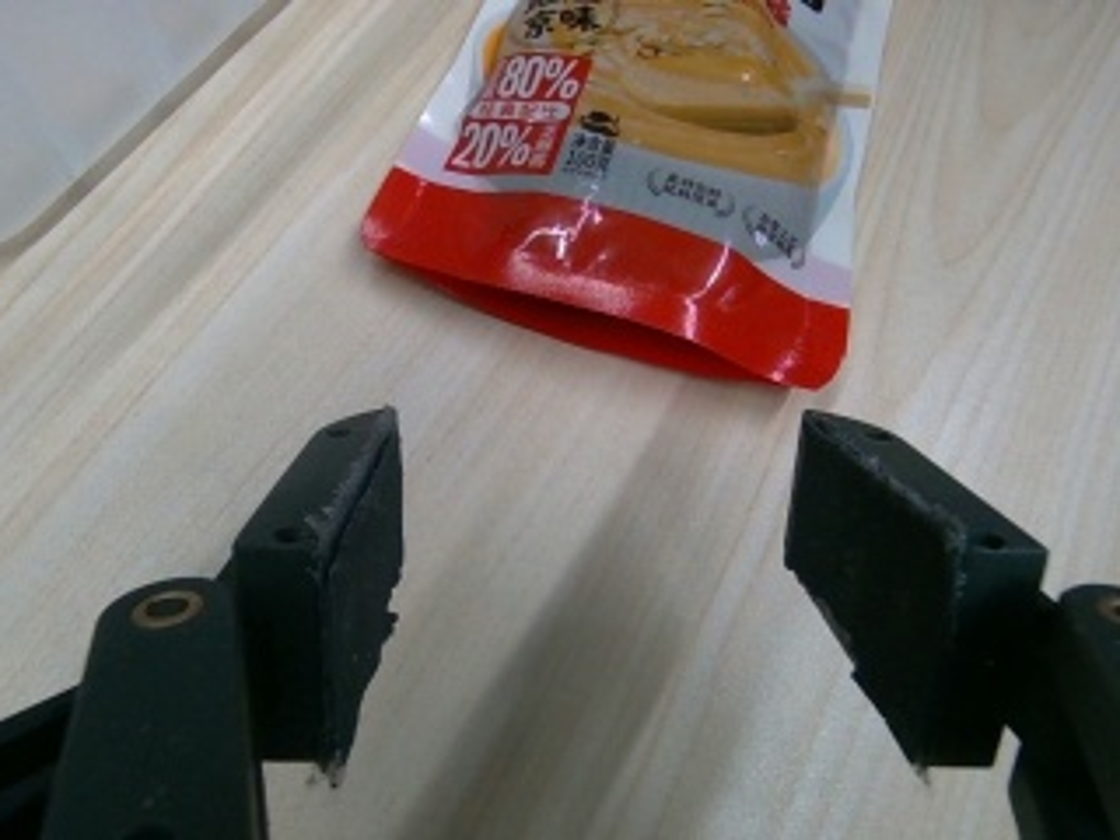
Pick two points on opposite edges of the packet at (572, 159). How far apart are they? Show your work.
Actual size: about 9.0 cm
Edge pixels: (411, 139), (852, 195)
Apparent size = sqrt((852 - 411)^2 + (195 - 139)^2) = 445 px
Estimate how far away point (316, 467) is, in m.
0.082
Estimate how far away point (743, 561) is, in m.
0.132
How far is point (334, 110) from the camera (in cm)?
16.3
